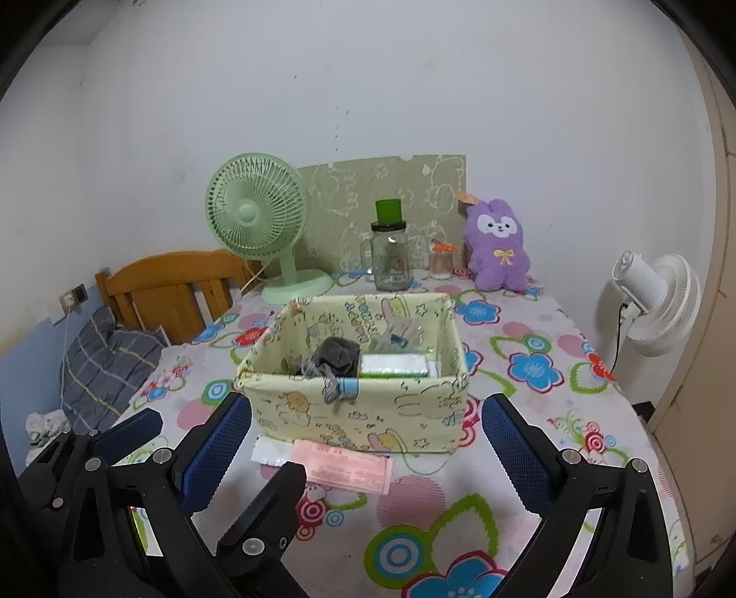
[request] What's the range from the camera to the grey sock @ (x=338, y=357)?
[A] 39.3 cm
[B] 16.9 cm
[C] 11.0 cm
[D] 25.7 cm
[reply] [D]
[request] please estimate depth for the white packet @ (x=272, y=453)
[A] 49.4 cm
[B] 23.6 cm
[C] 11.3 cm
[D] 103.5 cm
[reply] [B]
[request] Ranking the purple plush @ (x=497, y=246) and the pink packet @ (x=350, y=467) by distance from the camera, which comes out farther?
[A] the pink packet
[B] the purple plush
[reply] [B]
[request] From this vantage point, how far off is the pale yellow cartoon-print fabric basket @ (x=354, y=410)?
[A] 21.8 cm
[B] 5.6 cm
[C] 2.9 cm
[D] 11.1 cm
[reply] [A]
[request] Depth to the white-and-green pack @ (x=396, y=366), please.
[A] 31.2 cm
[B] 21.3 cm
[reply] [B]
